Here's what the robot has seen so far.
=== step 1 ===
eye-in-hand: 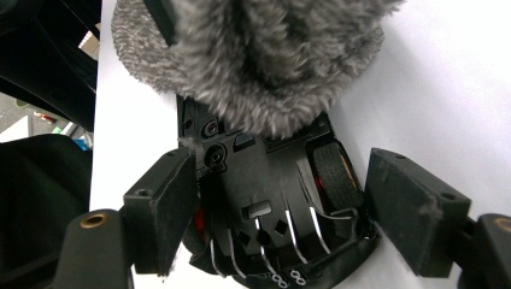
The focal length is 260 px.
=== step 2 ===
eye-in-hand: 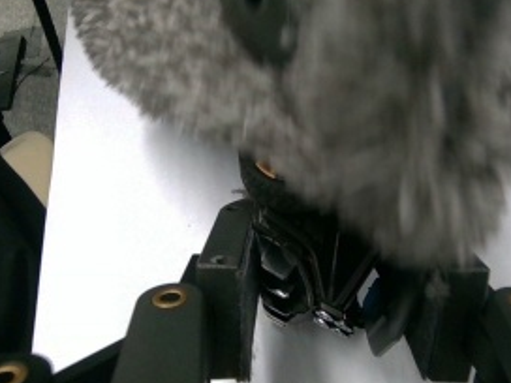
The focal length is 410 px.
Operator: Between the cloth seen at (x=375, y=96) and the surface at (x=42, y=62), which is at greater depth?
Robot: The surface at (x=42, y=62)
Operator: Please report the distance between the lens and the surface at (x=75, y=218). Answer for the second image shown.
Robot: Approximately 15.4 cm
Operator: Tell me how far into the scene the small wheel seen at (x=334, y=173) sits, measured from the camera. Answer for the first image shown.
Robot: Approximately 8.6 cm
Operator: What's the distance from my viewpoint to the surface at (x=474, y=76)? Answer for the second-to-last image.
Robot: Approximately 11.4 cm
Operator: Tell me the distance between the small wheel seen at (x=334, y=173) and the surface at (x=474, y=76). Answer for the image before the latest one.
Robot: Approximately 8.5 cm
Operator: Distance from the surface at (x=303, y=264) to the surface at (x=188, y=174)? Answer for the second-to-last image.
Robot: Approximately 4.6 cm
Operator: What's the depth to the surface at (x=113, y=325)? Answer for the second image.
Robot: Approximately 13.1 cm
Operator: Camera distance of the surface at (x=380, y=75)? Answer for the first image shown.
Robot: Approximately 13.0 cm
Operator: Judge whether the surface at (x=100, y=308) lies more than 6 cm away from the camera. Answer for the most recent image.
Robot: Yep
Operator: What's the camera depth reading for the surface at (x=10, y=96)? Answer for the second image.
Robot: Approximately 112.7 cm
